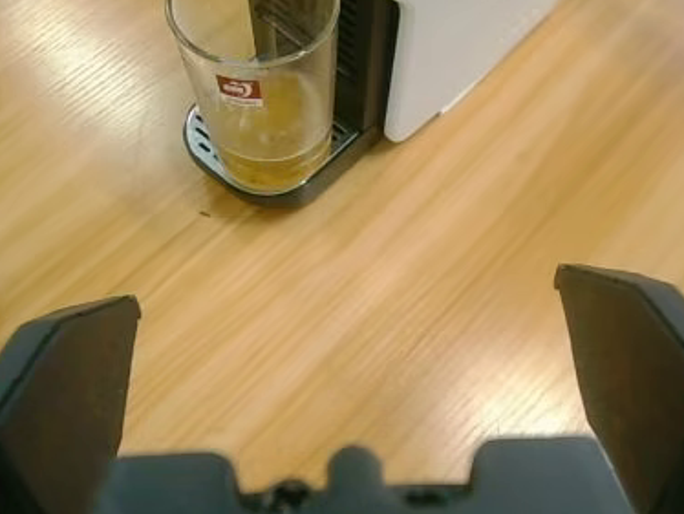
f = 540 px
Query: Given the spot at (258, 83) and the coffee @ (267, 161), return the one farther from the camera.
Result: the coffee @ (267, 161)
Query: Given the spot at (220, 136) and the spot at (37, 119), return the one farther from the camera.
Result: the spot at (37, 119)
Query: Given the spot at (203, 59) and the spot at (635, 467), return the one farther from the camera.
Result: the spot at (203, 59)
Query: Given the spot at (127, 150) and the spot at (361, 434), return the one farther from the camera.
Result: the spot at (127, 150)
